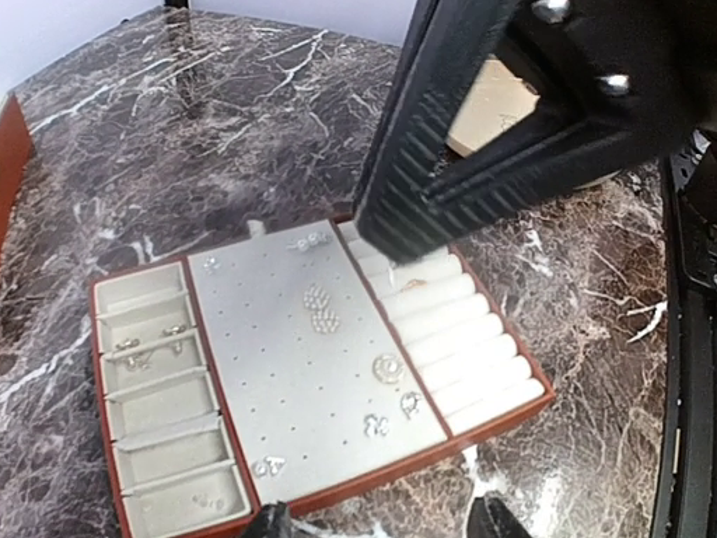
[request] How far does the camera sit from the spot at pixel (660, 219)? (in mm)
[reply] 354 millimetres or so.
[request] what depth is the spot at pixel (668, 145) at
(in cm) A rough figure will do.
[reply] Approximately 9 centimetres.
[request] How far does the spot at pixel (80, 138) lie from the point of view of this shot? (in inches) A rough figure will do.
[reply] I'd estimate 15 inches.
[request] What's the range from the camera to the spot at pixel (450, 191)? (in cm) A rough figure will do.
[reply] About 10 centimetres from the camera.
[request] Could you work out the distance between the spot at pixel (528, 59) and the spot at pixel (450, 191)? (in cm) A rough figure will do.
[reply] They're about 4 centimetres apart.
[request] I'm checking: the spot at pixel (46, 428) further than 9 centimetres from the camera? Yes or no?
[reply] Yes
